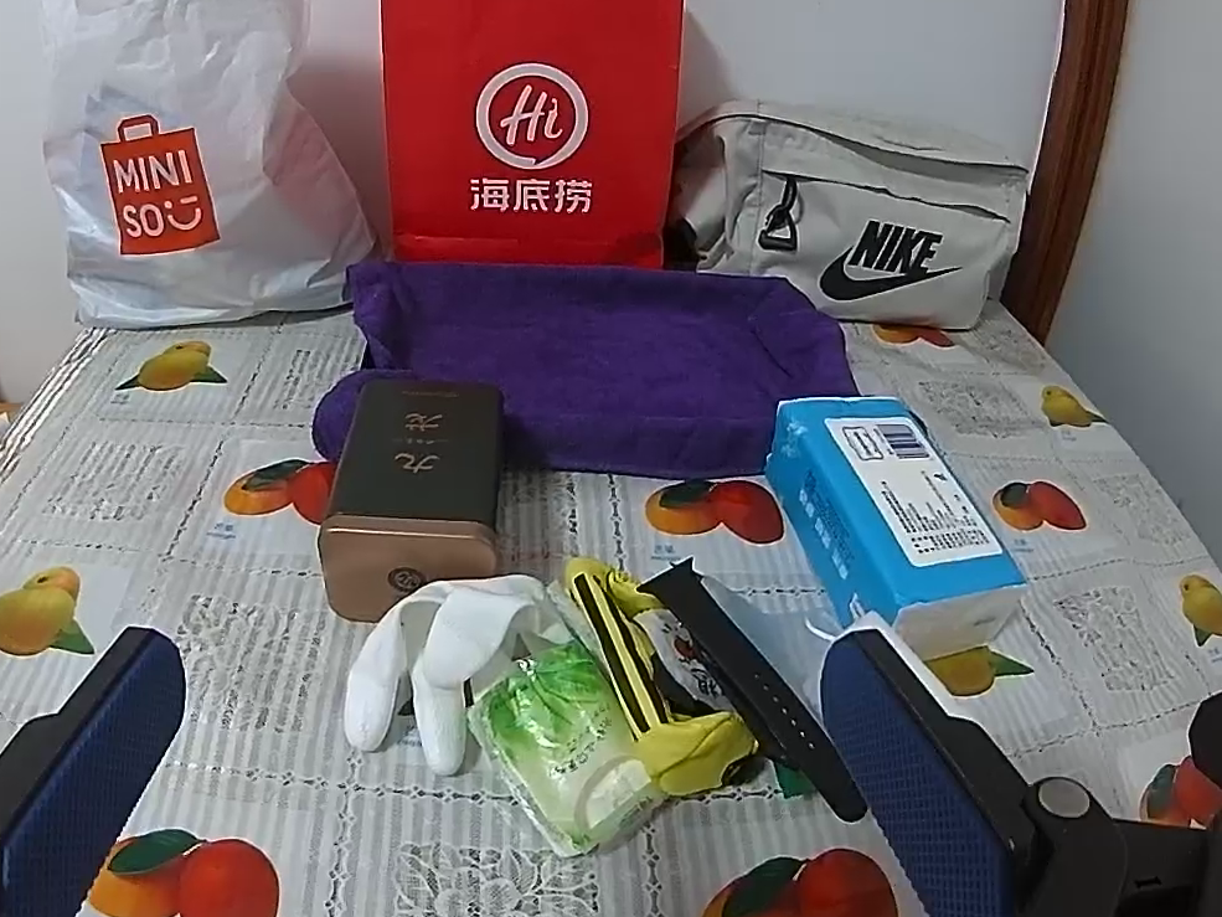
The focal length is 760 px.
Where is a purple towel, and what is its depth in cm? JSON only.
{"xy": [624, 370], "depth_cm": 54.6}
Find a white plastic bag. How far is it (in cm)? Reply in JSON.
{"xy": [204, 191], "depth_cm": 49.2}
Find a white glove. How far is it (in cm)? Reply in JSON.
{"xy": [444, 633], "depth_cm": 29.9}
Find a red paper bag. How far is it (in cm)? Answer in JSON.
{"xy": [527, 80], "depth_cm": 53.6}
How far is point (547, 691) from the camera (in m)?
0.288
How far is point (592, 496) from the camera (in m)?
0.442
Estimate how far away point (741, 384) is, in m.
0.537
